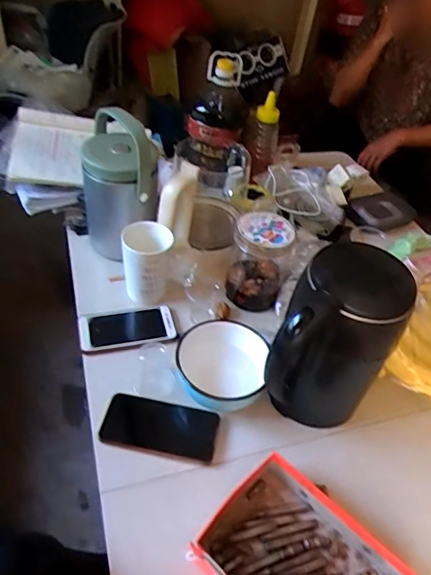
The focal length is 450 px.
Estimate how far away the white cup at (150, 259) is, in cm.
75.7
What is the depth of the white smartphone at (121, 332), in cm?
74.1
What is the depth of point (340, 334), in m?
0.518
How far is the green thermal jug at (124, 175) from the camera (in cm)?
82.2
